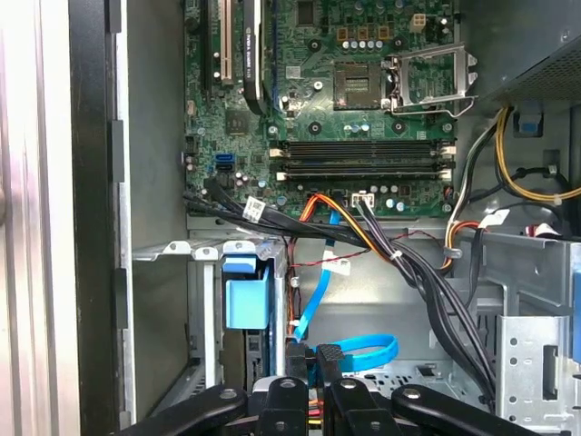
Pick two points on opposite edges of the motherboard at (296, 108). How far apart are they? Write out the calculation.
True size ≈ 23.4 cm
Endpoints: (185, 108), (448, 108)
Size in pixels = 448 − 185 = 263 px
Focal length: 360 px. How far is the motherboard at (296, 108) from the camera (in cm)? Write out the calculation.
Depth = focal length × true size ÷ size in pixels = 360 × 23.4 ÷ 263 = 32.0 cm
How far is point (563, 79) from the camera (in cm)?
24.2
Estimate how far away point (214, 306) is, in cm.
20.0
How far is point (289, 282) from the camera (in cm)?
27.3
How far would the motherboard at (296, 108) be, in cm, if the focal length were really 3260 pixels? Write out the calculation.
Depth = focal length × true size ÷ size in pixels = 3260 × 23.4 ÷ 263 = 290.1 cm
